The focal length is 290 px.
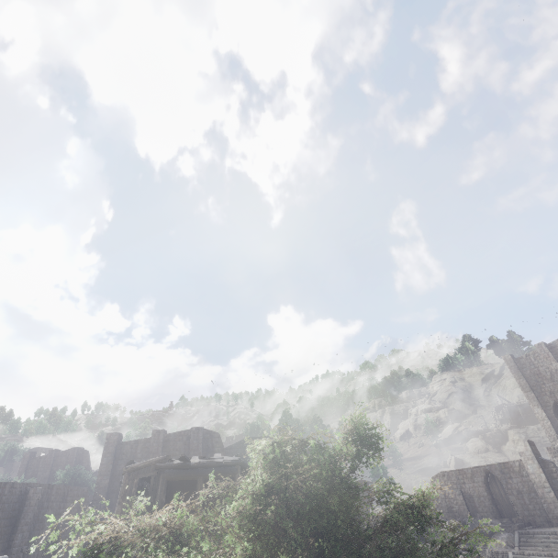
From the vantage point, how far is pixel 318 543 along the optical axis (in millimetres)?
5228

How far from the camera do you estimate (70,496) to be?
25548 mm

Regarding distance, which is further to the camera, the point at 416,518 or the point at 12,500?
the point at 12,500

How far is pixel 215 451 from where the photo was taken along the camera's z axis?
31894mm

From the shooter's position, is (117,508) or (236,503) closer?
(236,503)

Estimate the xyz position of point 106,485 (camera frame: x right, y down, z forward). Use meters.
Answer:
(-17.37, 20.76, 29.84)

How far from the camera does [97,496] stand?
29342 mm

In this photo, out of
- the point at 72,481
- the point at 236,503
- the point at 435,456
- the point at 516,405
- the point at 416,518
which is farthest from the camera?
the point at 435,456

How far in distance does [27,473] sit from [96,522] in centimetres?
6921

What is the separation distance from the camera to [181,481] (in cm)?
1978

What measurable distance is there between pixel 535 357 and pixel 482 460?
104 ft

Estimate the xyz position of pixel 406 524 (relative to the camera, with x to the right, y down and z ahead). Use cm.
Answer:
(253, 486, 589)

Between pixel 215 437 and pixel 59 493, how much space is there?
45.4 ft

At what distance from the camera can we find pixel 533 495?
2740 cm

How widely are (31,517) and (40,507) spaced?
1.30 meters

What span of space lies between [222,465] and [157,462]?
4048mm

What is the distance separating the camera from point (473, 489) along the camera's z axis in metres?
31.6

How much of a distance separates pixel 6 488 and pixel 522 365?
62781 millimetres

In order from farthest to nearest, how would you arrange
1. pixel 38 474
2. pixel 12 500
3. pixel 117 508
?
1. pixel 38 474
2. pixel 12 500
3. pixel 117 508

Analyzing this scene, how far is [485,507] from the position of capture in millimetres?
30341

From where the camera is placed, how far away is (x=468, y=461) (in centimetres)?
6429

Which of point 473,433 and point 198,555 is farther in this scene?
point 473,433

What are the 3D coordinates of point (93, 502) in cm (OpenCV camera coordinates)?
(-1824, 2181, 2903)
